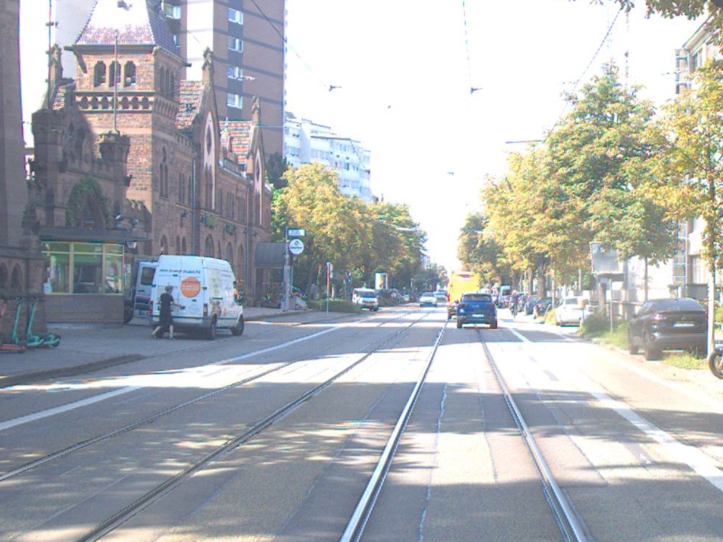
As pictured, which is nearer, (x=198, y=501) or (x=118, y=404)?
(x=198, y=501)

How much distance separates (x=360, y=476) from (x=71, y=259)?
34.5 meters

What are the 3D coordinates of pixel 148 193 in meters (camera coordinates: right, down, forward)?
(-9.79, -3.43, 60.56)

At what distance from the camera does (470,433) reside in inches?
533

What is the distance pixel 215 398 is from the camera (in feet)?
59.7

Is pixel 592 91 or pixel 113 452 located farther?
pixel 592 91

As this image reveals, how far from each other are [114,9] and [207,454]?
5236 centimetres

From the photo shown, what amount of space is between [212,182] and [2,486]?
6352 centimetres

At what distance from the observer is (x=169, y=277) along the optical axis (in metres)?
42.0

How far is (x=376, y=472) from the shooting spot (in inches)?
427

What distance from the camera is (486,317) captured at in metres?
55.0

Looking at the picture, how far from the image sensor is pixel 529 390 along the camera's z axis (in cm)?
1948

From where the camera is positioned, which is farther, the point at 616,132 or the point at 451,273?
the point at 451,273

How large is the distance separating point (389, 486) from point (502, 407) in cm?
692

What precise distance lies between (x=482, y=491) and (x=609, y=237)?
37191mm

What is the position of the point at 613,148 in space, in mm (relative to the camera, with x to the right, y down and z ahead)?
(9714, -4508, 48467)

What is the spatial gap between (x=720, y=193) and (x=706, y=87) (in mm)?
4500

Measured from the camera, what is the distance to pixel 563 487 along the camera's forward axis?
392 inches

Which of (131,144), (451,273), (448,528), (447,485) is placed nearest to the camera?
(448,528)

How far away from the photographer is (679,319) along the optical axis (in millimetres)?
32249

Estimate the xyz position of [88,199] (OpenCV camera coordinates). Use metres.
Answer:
(-11.07, -2.77, 53.44)

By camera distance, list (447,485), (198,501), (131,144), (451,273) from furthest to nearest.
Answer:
(451,273), (131,144), (447,485), (198,501)

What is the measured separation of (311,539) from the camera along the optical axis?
7.82 meters
